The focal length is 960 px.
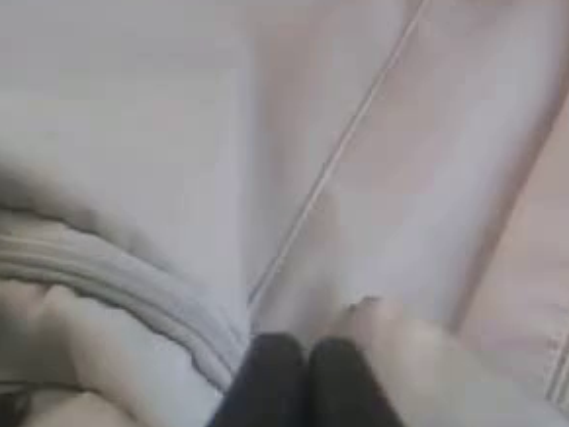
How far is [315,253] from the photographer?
275mm

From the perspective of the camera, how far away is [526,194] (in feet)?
0.940

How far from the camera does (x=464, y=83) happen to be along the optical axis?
303 mm

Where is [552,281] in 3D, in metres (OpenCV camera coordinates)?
(0.075, 0.019, 0.272)

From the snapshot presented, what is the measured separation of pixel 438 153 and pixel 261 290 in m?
0.070

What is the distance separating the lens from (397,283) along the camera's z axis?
276mm

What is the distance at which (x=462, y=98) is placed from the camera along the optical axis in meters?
0.300

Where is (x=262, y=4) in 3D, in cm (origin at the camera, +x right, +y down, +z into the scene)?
(-0.7, -6.6, 30.1)

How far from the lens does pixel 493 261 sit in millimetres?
278

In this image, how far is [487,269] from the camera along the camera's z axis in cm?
27.8

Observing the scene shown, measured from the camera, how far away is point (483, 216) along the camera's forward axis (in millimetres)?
288

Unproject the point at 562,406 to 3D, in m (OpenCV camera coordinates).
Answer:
(0.073, 0.050, 0.256)

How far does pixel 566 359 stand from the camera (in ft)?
0.859
